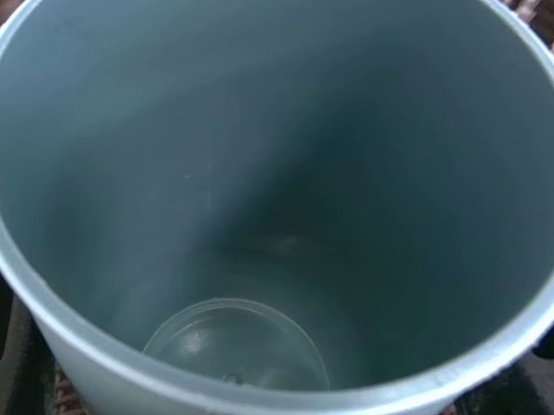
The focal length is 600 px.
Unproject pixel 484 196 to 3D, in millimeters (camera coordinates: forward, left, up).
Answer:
(92, -30, 2)

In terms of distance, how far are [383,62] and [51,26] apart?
2.10 inches

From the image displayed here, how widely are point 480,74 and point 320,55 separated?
0.028 meters

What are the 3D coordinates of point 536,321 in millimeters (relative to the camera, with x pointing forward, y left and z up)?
(60, -24, -11)

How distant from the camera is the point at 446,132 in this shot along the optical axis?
98 millimetres

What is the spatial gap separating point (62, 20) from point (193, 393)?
56mm

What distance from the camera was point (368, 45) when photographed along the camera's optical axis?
0.333ft

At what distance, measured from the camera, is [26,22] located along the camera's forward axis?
0.244 ft

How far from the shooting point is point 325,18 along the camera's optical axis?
0.100m

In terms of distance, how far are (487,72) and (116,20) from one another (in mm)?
54

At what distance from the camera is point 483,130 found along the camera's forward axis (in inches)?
3.56

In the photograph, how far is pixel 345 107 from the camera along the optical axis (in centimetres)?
11.2

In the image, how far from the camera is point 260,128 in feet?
0.400

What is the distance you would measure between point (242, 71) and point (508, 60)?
46 millimetres

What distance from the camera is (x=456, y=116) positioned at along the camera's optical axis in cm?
9.5

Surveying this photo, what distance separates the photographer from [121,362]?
5.4 cm

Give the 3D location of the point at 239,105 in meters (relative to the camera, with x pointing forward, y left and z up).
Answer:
(0.117, 0.008, 0.020)
